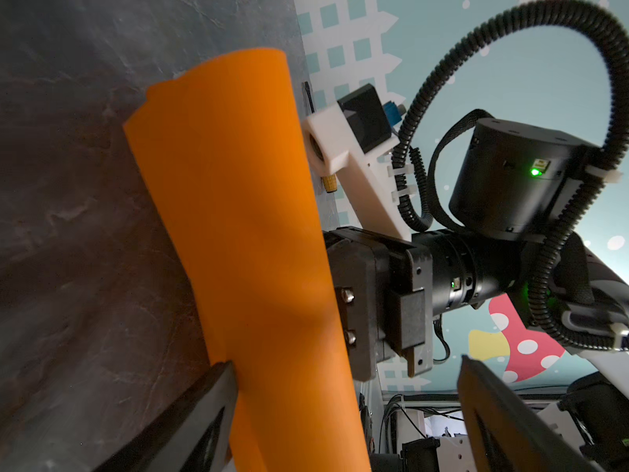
The point at (85, 218) lies at roughly 10.8 centimetres from the camera.
For the point at (403, 158) versus the point at (284, 320), the deeper object is the point at (403, 158).
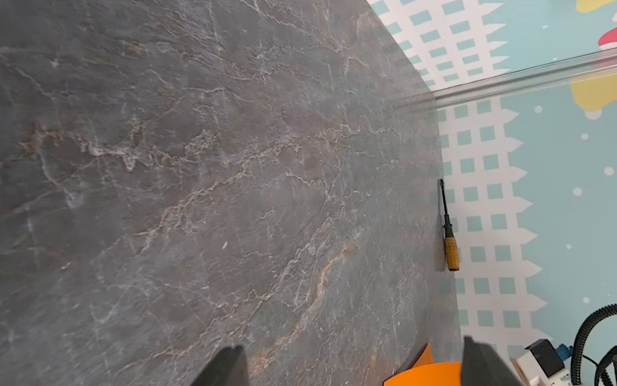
The point at (476, 365) lies at roughly 9.0 centimetres from the camera.
For the point at (508, 373) versus the point at (556, 11), the deeper object is the point at (556, 11).
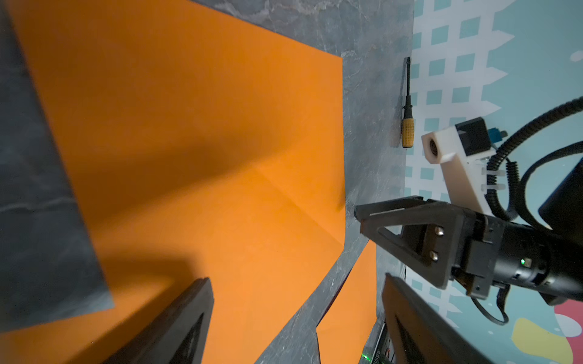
The point at (498, 339) lies at roughly 55.9 centimetres from the camera.
For the point at (488, 85) versus the point at (168, 180), the deeper object is the point at (488, 85).
